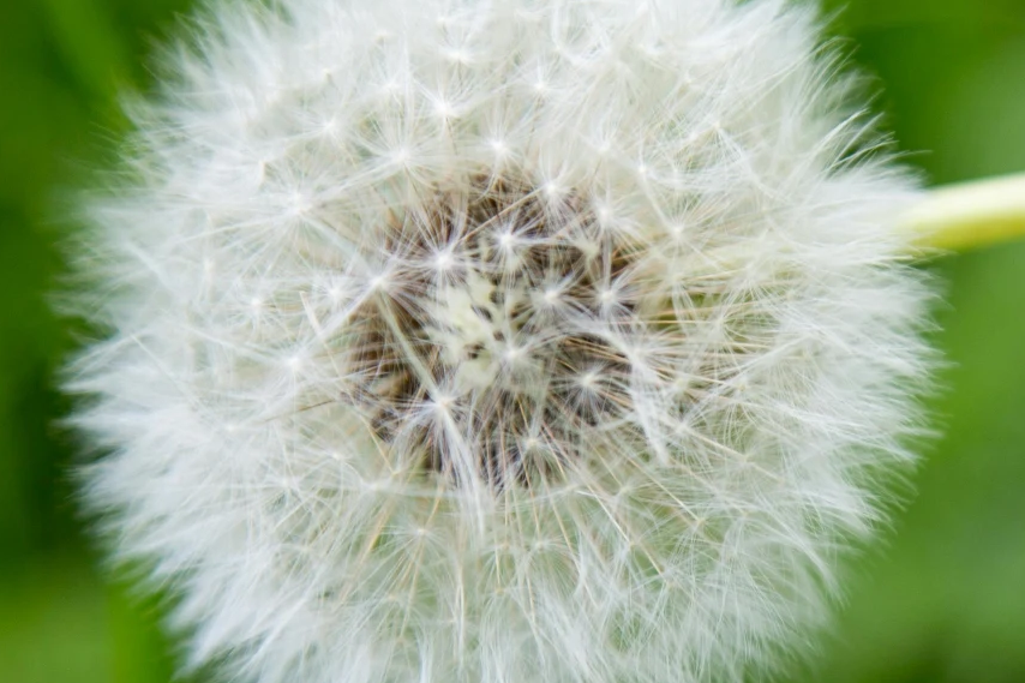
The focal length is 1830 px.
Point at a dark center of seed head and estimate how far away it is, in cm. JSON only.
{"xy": [495, 335], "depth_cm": 8.8}
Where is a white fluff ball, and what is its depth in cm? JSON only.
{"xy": [503, 333], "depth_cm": 8.8}
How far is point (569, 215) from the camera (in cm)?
9.0
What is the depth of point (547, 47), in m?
0.09
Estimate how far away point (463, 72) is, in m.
0.09
